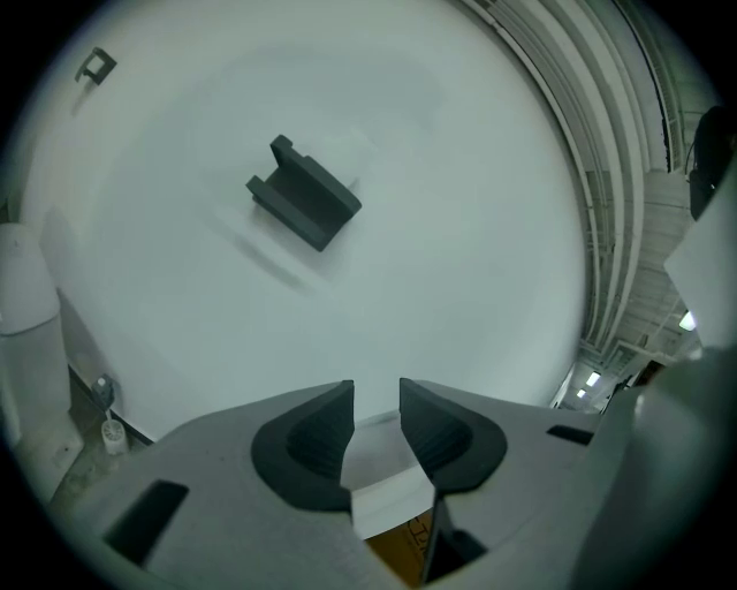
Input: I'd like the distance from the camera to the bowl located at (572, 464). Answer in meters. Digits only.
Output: Not in this picture
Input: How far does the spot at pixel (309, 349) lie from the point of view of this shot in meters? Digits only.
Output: 0.361
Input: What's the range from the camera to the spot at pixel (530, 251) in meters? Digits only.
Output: 0.561
